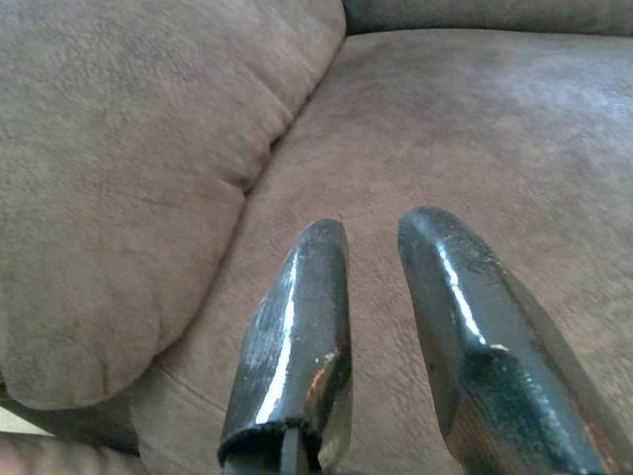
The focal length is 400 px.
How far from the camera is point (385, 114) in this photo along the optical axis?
31.9 centimetres

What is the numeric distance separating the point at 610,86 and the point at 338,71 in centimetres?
23.9

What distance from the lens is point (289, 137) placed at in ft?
1.039

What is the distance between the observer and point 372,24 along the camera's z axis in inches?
20.03

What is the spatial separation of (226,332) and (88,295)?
7.8cm

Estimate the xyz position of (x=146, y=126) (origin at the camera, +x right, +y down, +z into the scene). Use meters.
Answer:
(-0.082, -0.051, 0.192)

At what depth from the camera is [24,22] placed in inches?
7.18

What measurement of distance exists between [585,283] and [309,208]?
0.159 m

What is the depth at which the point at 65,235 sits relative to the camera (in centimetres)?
15.4

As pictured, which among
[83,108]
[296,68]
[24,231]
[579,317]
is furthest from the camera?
[296,68]

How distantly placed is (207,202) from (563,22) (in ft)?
1.616

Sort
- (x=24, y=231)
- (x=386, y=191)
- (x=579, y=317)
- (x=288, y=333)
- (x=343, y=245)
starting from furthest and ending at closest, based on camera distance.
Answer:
(x=386, y=191), (x=579, y=317), (x=24, y=231), (x=343, y=245), (x=288, y=333)

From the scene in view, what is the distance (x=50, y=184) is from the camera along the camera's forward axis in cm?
15.5

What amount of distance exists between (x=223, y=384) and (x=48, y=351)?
8.6 cm

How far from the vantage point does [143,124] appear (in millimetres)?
192

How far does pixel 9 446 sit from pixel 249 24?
368 millimetres

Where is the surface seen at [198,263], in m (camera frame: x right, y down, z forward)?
(-0.060, 0.017, 0.203)

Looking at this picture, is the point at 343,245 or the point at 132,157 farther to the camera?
the point at 132,157

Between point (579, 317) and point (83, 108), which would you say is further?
point (579, 317)

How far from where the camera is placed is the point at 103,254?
16.3 cm

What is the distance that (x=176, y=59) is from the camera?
225mm

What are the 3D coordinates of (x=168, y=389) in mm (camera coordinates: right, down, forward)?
(-79, 85, 210)

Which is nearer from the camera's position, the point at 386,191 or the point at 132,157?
the point at 132,157
